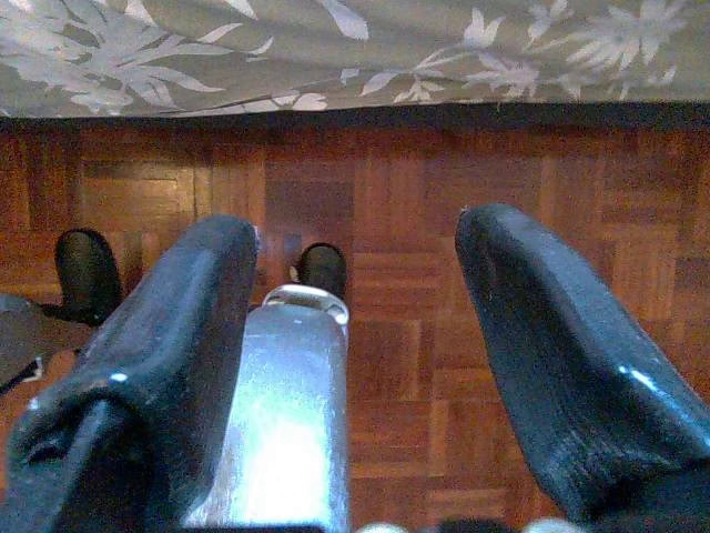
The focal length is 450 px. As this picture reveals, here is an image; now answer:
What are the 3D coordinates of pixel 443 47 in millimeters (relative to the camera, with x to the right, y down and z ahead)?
(71, -171, 352)

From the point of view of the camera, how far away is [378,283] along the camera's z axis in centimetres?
69.0

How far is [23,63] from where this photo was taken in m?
0.331

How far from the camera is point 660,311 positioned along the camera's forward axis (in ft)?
2.362

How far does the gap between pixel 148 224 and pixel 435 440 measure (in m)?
0.563

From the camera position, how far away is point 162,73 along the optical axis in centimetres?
36.1

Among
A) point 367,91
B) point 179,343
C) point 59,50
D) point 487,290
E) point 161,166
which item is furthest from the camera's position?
point 161,166

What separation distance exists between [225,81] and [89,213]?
0.400 meters

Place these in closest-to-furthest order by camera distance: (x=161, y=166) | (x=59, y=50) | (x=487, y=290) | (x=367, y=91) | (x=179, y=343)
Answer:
1. (x=179, y=343)
2. (x=487, y=290)
3. (x=59, y=50)
4. (x=367, y=91)
5. (x=161, y=166)

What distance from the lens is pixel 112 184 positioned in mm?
652

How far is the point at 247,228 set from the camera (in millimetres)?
96

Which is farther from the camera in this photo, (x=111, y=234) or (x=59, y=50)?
(x=111, y=234)

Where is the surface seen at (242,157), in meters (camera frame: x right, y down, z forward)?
(-0.163, -0.156, 0.655)

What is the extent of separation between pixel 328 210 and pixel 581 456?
62.4 centimetres

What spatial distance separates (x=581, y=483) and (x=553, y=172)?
69.9 cm

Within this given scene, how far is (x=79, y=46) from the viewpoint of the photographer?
1.017 ft

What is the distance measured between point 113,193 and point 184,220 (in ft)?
0.356

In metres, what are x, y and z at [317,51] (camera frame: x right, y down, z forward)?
(-0.027, -0.162, 0.341)

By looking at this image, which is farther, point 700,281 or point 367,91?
point 700,281

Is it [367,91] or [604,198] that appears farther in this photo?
[604,198]

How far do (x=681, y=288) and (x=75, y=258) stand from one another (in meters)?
0.914

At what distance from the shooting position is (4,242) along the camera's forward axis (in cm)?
65.8

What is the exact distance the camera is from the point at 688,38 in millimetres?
373
